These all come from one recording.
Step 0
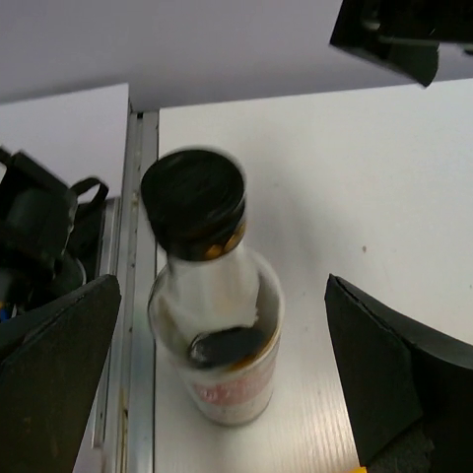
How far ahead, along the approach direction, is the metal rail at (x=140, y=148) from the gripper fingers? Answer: 0.322 m
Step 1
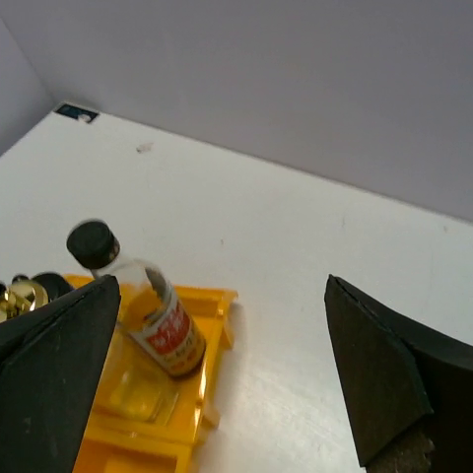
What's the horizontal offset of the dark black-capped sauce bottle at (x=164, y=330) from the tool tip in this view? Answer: Left 0.060 m
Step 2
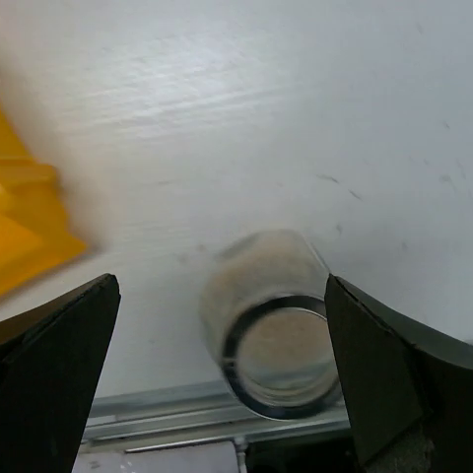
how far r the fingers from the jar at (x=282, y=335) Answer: 0.064 m
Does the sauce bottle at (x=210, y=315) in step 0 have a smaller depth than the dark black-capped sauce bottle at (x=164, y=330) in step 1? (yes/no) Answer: Yes
